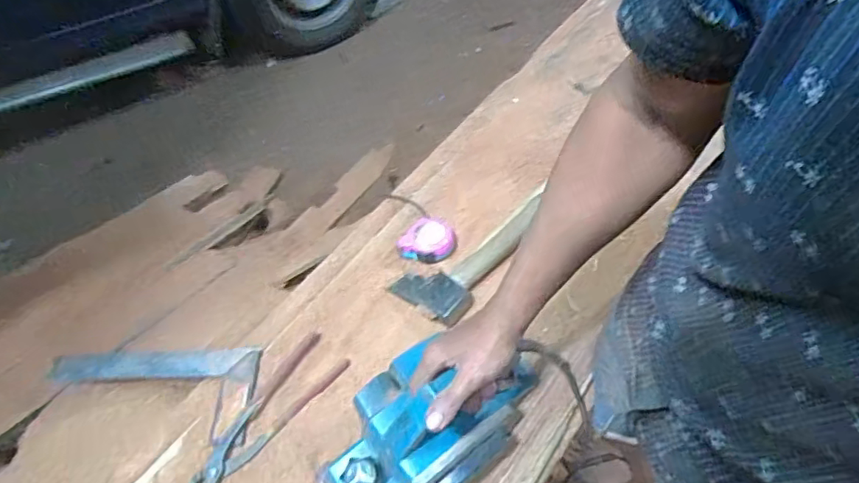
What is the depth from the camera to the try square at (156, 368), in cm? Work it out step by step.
Edge pixels: (54, 359), (256, 386)
Real size across the line of sight ≈ 26.5 cm
Size in pixels = √((256 - 54)² + (386 - 359)²) = 204 px
Focal length ≈ 550 px
Distance from the camera = focal length × real size / size in pixels = 550 × 26.5 / 204 = 71.4 cm
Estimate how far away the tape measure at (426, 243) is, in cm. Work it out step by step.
Edge pixels: (396, 243), (456, 243)
Real size across the line of sight ≈ 8.7 cm
Size in pixels = 456 - 396 = 60 px
Distance from the camera = focal length × real size / size in pixels = 550 × 8.7 / 60 = 79.8 cm
